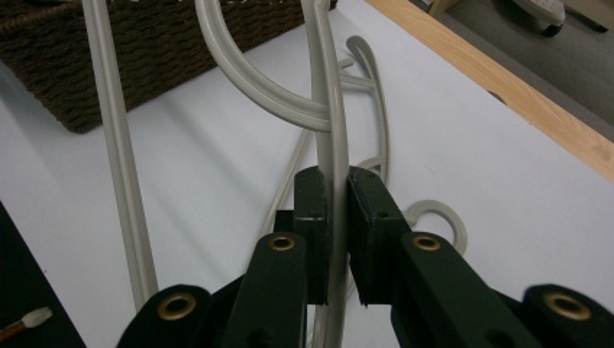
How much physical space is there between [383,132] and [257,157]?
0.457 feet

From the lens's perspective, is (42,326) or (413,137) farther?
(413,137)

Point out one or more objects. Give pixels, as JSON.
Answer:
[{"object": "thin grey hanger bar", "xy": [329, 131]}]

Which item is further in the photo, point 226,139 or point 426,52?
point 426,52

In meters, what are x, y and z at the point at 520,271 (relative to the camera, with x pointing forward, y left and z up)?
(0.299, -0.205, -0.094)

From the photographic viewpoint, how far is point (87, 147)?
0.994 ft

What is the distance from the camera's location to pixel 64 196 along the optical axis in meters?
0.278

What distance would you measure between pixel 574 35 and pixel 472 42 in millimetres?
600

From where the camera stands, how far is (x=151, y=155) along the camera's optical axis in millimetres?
307

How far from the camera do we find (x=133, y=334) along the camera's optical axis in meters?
0.051

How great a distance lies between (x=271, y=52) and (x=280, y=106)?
32.6 cm

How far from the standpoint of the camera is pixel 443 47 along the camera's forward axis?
0.477 m

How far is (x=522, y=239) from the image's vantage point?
316mm

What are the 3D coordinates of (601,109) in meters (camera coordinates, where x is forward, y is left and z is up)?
(1.352, -1.276, 0.277)

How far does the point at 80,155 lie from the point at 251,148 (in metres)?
0.161

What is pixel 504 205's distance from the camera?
33.3 centimetres

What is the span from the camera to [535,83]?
4.520 feet

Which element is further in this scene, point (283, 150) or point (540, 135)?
point (540, 135)
